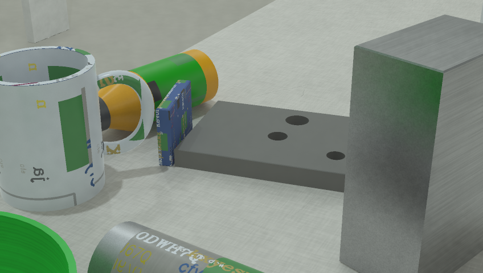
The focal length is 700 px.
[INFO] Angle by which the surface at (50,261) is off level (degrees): 81°
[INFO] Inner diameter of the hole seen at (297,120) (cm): 2 cm
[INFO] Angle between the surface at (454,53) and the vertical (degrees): 90°
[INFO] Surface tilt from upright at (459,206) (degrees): 0°
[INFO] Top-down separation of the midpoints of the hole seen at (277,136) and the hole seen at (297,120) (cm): 3 cm
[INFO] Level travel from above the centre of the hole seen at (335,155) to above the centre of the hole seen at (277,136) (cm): 5 cm
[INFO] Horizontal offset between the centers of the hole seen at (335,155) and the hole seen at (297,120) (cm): 7 cm
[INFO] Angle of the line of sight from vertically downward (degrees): 64°
